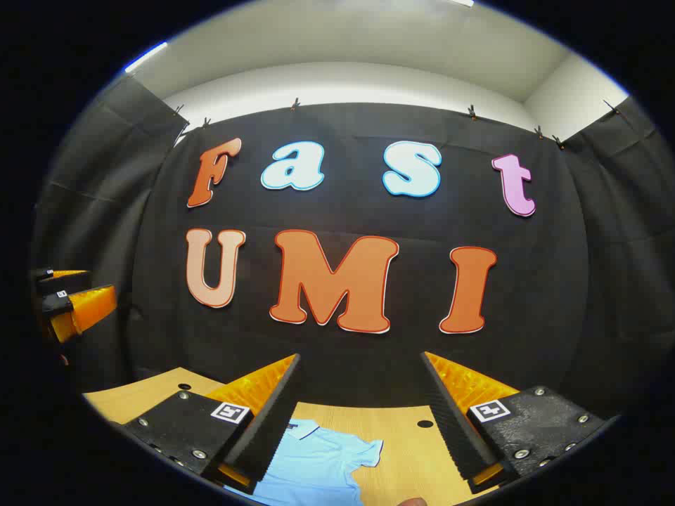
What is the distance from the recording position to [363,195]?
0.661 meters

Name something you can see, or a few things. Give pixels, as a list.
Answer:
- wooden counter [406, 439]

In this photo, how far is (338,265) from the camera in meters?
0.622

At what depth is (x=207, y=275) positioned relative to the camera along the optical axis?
0.667 meters

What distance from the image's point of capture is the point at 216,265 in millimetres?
671

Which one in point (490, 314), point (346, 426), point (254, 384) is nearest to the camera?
point (254, 384)

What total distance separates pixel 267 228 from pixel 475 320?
28.11 inches

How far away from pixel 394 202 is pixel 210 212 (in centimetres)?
63.0

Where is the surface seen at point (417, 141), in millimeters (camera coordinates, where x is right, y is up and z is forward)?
(281, 468, 697)

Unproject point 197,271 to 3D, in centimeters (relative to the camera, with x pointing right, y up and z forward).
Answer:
(-48.1, -6.8, 66.6)

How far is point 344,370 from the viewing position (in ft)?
1.933

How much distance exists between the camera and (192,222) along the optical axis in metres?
0.704

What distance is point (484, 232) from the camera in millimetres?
604

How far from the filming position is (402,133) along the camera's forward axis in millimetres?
709

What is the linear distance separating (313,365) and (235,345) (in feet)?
0.873

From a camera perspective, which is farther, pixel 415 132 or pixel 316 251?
pixel 415 132

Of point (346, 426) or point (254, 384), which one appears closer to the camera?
point (254, 384)

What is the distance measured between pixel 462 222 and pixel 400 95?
82.4 centimetres
